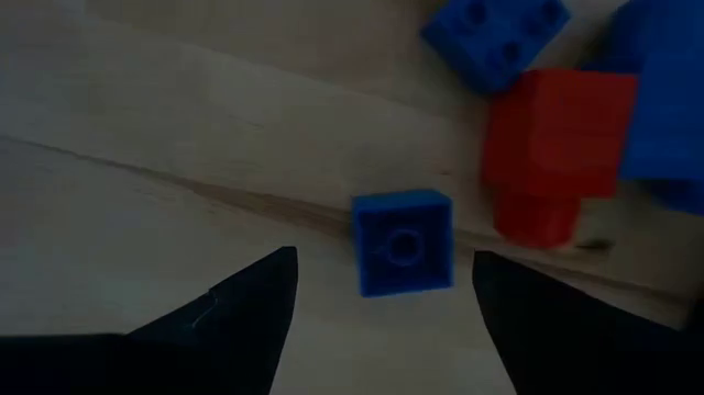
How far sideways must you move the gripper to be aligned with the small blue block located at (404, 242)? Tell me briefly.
For the small blue block located at (404, 242): 0.006 m right.
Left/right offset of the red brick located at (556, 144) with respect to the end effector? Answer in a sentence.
I'd say 0.052 m right.
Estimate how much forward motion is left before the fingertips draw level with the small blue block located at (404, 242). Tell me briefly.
0.016 m forward.
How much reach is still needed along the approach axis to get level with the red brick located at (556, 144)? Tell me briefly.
Looks like 0.014 m.
